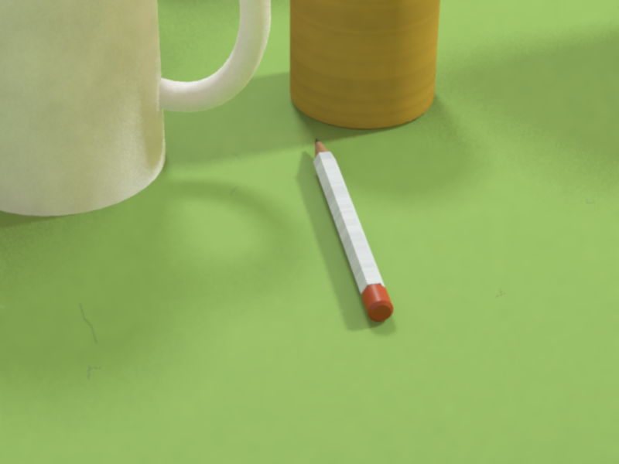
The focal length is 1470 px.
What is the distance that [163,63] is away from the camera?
1.846ft

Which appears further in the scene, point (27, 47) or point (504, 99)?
point (504, 99)

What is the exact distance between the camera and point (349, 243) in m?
0.45

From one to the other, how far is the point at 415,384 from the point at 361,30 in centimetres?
14.5

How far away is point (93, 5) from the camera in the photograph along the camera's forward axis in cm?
43.9

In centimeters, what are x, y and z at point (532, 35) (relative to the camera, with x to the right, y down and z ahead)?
(8.9, -7.8, 58.4)

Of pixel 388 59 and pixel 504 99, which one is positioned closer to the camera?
pixel 388 59

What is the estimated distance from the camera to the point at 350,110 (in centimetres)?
51.6

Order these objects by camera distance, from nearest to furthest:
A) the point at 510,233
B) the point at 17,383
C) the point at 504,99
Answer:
the point at 17,383
the point at 510,233
the point at 504,99

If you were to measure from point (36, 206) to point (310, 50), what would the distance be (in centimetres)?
11.1

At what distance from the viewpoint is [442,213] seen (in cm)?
47.7

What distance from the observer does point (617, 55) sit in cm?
57.1

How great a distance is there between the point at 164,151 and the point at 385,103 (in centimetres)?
7.9

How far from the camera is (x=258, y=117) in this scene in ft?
1.73

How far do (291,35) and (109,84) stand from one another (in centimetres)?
9.0

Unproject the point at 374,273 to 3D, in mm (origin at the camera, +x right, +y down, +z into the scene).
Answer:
(19, 12, 437)

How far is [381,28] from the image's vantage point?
0.50 meters

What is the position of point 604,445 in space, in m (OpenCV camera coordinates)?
(0.078, 0.056, 0.385)

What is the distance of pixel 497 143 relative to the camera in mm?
514

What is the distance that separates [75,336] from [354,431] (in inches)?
3.51

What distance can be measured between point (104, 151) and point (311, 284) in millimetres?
81

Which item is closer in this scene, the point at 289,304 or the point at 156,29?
the point at 289,304

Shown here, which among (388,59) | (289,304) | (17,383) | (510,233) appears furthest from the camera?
(388,59)
